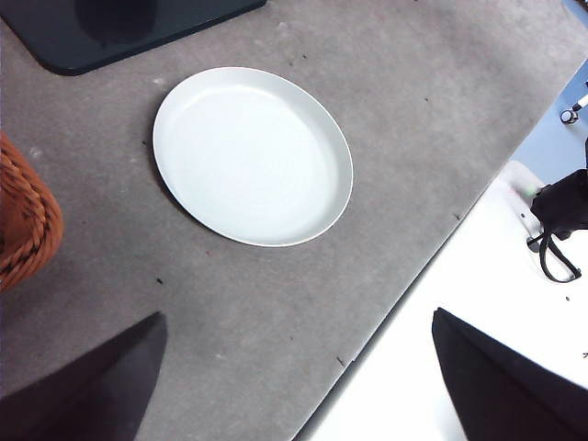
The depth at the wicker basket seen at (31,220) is 246 mm.
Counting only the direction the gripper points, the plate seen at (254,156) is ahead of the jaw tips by 283 mm.
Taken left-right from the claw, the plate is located 45 mm left.
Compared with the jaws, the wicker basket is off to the left.
